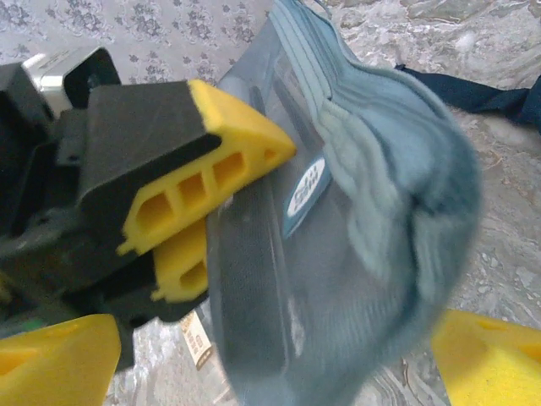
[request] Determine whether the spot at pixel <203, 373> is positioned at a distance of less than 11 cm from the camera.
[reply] No
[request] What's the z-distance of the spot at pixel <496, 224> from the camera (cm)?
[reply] Approximately 20 cm
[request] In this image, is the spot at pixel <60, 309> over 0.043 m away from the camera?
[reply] Yes
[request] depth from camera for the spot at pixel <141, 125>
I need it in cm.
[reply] Approximately 9 cm
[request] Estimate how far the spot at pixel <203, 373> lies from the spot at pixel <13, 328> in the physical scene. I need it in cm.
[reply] Approximately 23 cm
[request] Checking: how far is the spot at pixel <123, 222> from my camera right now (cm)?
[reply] Approximately 8 cm
